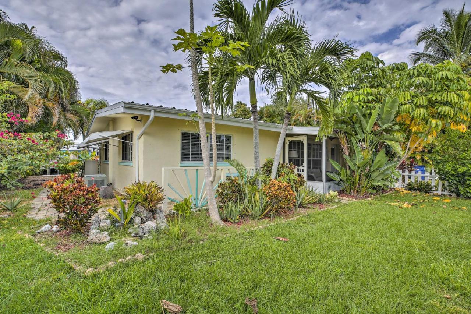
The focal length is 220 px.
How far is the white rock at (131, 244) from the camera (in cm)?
356.8
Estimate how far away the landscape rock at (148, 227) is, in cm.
419.5
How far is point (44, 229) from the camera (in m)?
4.324
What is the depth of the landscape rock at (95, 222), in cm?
420.7
